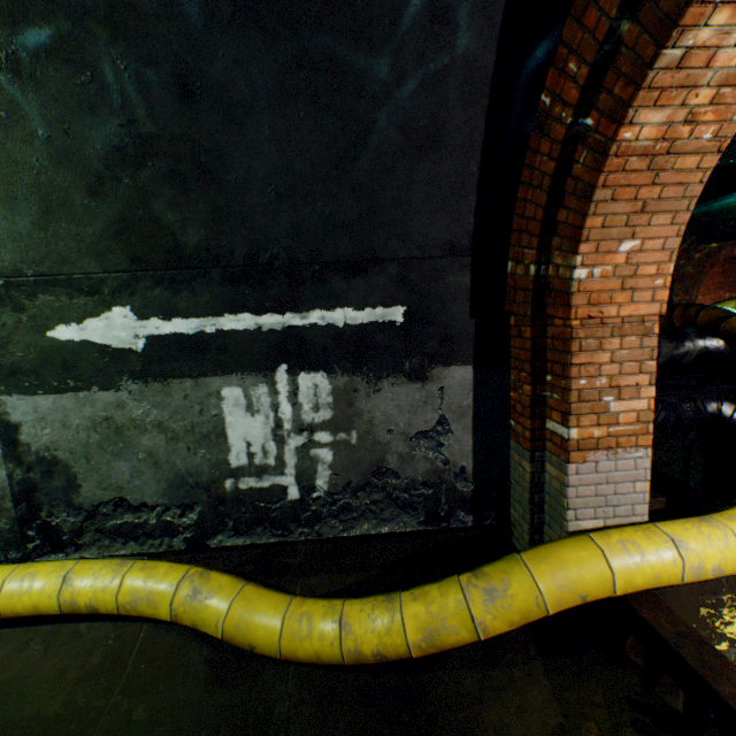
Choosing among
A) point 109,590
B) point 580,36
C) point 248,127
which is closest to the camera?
point 580,36

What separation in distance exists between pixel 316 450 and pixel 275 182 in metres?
2.23

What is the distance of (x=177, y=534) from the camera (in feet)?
11.2

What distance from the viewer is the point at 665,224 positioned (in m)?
2.42

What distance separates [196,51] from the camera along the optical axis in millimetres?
2143

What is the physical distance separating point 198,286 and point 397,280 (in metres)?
1.65

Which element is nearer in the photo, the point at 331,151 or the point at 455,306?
the point at 331,151

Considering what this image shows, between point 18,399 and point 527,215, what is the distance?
4.44m

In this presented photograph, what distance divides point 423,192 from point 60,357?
3287 millimetres

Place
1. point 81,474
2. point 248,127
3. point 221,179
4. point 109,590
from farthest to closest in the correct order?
point 81,474
point 109,590
point 221,179
point 248,127

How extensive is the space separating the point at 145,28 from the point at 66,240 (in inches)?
63.8

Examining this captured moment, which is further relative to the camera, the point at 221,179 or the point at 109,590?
the point at 109,590

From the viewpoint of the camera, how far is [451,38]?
2.19m

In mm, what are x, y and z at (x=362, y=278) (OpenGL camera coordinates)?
(-44, 750, -3096)

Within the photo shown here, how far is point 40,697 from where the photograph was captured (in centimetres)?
265

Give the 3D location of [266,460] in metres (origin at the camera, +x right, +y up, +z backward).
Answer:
(-0.93, -0.85, -3.36)

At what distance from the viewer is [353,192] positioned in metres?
2.79

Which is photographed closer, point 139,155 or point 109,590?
point 139,155

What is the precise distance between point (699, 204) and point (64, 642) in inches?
426

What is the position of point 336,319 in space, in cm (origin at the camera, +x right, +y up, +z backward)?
(-27, 42, -317)

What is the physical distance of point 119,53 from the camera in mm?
2125

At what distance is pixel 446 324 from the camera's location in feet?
10.6

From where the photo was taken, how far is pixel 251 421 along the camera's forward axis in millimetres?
3299
